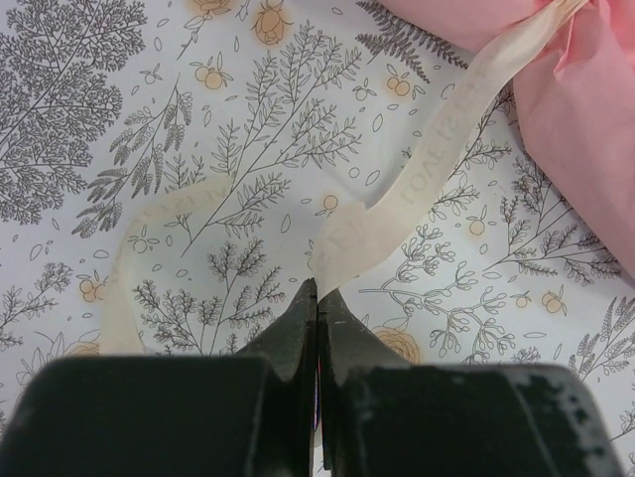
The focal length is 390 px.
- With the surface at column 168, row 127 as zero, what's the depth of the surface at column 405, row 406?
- Around -194 millimetres, I think.
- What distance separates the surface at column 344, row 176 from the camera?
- About 230 millimetres.
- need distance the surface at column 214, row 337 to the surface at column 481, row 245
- Roughly 171 millimetres.
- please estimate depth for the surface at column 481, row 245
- Depth: 235 millimetres.
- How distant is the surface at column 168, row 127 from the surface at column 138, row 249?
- The distance is about 74 millimetres.
